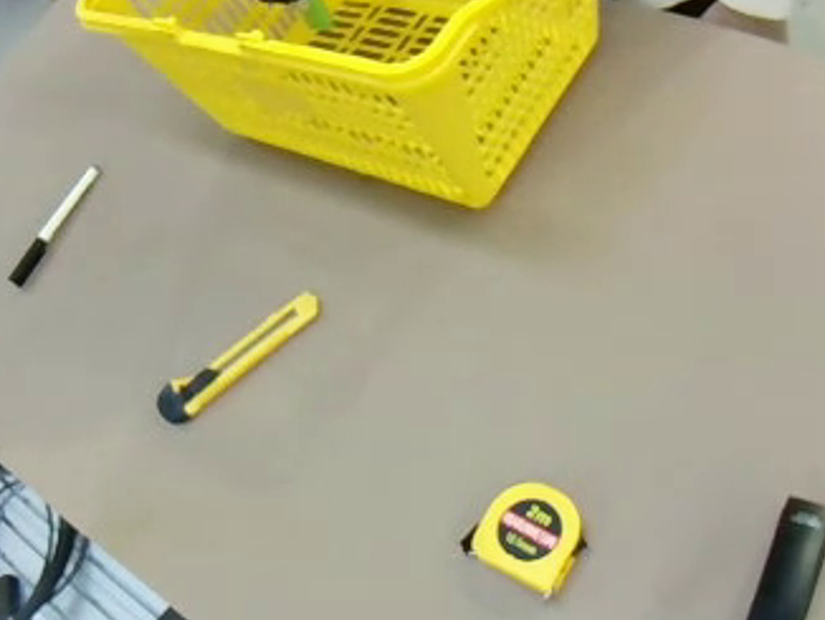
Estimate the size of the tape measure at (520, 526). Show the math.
True size: about 6.0 cm
Edges: (489, 508), (575, 558)
Size in pixels = sqrt((575 - 489)^2 + (558 - 508)^2) = 99 px
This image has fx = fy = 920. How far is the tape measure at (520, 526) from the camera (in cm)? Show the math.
Distance from the camera = focal length * true size / size in pixels = 920 * 6.0 / 99 = 55.8 cm
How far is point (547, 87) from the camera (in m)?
0.63
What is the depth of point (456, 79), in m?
0.52
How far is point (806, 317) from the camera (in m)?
0.55
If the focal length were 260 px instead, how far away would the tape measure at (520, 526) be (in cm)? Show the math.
Distance from the camera = focal length * true size / size in pixels = 260 * 6.0 / 99 = 15.8 cm
